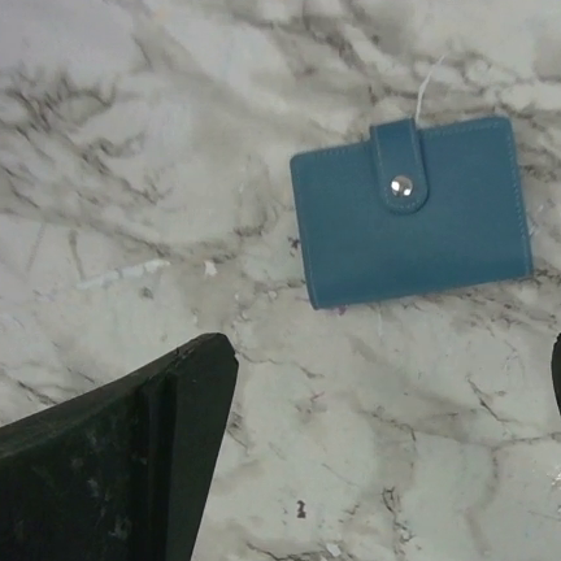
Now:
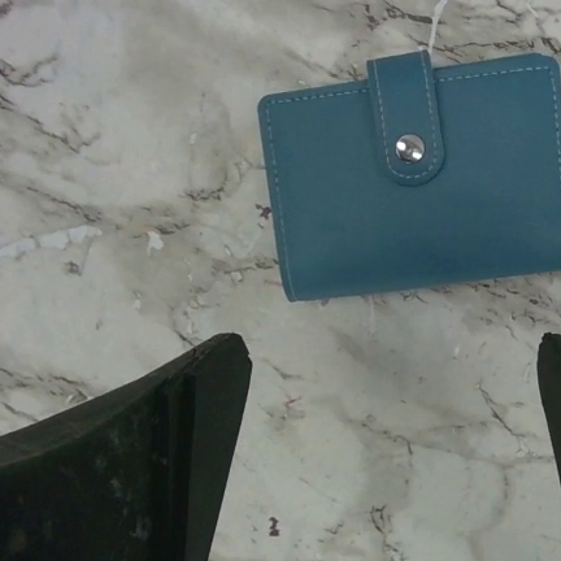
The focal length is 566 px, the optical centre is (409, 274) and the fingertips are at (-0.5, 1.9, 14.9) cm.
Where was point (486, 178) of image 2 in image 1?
[461, 207]
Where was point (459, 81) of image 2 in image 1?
[437, 137]
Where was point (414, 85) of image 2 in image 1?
[404, 141]
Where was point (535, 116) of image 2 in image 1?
[496, 160]
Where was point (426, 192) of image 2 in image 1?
[416, 219]
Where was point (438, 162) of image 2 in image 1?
[424, 196]
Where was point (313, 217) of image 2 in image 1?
[331, 241]
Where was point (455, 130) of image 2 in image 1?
[435, 172]
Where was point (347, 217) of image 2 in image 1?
[356, 240]
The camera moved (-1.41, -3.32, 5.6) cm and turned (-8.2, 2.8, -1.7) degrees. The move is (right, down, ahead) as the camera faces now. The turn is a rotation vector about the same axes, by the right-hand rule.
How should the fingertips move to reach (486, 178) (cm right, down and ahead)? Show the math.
Match in image 1: (461, 207)
Lens distortion: small
Corrected for the turn = (461, 207) rotated by (8.2, -2.8, 1.7) degrees = (437, 124)
Shift in y = 124 - 178 = -54 px
Pixels from centre = 124 - 274 = -150 px
Depth = (focal length * move down - pixels from centre * move ahead) / shift = (566 * (-3.32) - (-150) * 5.6) / (-54) = (-1879.12 - (-840)) / (-54) = -1039.12 / (-54) = 19.2 cm
Right of the camera = (x - centre x) * depth / focal length = (486 - 409) * 19.2 / 566 = 2.6 cm
Down from the camera = (y - centre y) * depth / focal length = (178 - 274) * 19.2 / 566 = -3.3 cm
From the fingertips = (right, down, depth) - fingertips = (2.6, -3.3, 19.2) - (-0.5, 1.9, 14.9) = (3.1, -5.2, 4.3) cm
Would the fingertips close on that exact spot? no
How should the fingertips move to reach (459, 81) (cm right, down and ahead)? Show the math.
Match in image 1: (437, 137)
Lens distortion: small
Corrected for the turn = (437, 137) rotated by (8.2, -2.8, 1.7) degrees = (415, 48)
Shift in x = 415 - 459 = -44 px
Pixels from centre = 415 - 409 = 6 px
Depth = (focal length * move right - pixels from centre * move ahead) / shift = (566 * (-1.41) - 6 * 5.6) / (-44) = (-798.06 - 33.6) / (-44) = -831.66 / (-44) = 18.9 cm
Right of the camera = (x - centre x) * depth / focal length = (459 - 409) * 18.9 / 566 = 1.7 cm
Down from the camera = (y - centre y) * depth / focal length = (81 - 274) * 18.9 / 566 = -6.4 cm
From the fingertips = (right, down, depth) - fingertips = (1.7, -6.4, 18.9) - (-0.5, 1.9, 14.9) = (2.2, -8.3, 4.0) cm
Would the fingertips close on that exact spot? no
